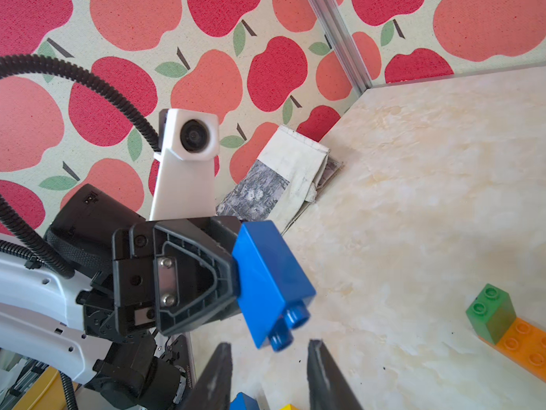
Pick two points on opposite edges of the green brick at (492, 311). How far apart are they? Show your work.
True size ≈ 4.2 cm
Opposite edges: (476, 334), (507, 293)
Apparent size = √((507 - 476)² + (334 - 293)²) = 51 px
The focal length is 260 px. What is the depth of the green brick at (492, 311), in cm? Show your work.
Distance from the camera = focal length × true size / apparent size = 260 × 4.2 / 51 = 21.4 cm
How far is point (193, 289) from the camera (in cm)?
14.1
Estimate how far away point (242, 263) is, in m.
0.109
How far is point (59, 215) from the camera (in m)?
0.183
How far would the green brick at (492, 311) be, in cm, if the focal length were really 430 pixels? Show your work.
Distance from the camera = focal length × true size / apparent size = 430 × 4.2 / 51 = 35.4 cm
